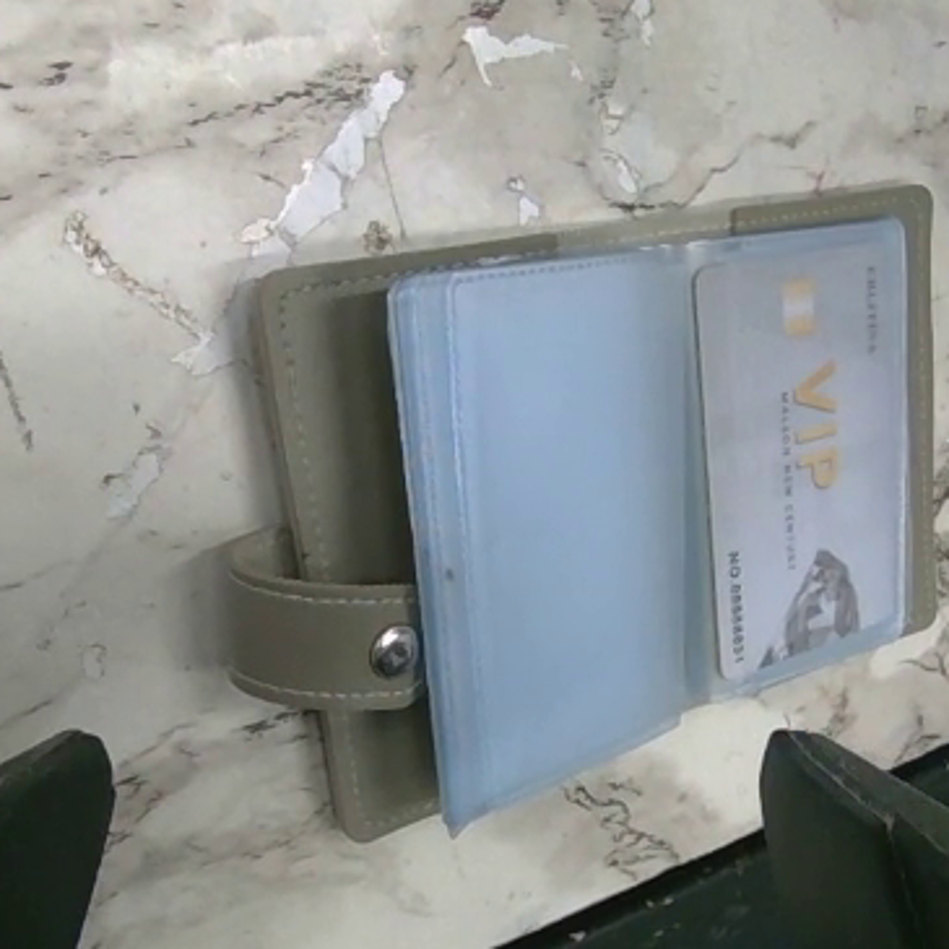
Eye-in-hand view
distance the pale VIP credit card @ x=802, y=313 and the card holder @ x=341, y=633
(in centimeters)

11.8 centimeters or so.

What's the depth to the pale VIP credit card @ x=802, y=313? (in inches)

Roughly 9.0 inches from the viewpoint.

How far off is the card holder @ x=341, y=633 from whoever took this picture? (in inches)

7.2 inches.

